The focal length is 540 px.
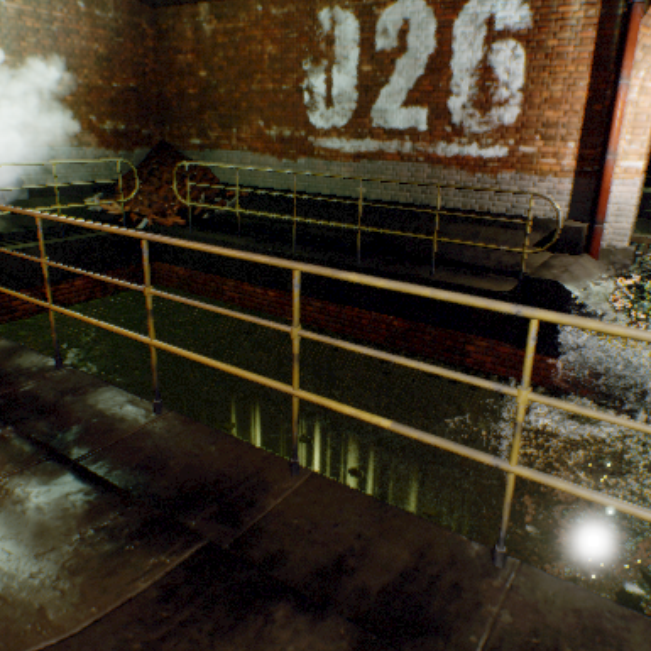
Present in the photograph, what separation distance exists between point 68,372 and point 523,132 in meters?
7.49

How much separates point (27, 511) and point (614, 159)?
8219 millimetres

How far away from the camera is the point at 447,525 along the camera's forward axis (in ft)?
28.8

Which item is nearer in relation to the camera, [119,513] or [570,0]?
[119,513]

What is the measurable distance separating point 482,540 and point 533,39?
7.76 meters

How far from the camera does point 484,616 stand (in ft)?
7.91

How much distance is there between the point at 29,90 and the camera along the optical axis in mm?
10528

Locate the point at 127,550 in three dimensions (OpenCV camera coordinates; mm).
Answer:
(-910, 1032, 2580)

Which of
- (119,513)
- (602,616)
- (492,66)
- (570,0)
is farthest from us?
(492,66)

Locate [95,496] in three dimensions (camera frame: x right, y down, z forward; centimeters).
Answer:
(-121, 90, 295)

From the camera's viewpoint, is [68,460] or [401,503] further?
[401,503]

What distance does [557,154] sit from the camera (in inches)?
328

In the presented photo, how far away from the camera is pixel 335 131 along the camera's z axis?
10.4 metres

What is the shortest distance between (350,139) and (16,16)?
6658mm

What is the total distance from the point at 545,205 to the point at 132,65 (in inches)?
377

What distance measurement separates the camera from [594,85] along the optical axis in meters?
7.76

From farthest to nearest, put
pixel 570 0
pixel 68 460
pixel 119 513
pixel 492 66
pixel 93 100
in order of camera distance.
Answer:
pixel 93 100 > pixel 492 66 > pixel 570 0 > pixel 68 460 > pixel 119 513

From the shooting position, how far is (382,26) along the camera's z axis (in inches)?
367

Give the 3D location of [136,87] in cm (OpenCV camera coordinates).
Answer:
(-436, -553, 1236)

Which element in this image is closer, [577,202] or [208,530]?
[208,530]

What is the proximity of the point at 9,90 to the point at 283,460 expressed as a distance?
10.3 metres

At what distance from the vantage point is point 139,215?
454 inches

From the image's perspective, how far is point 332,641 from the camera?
216 centimetres
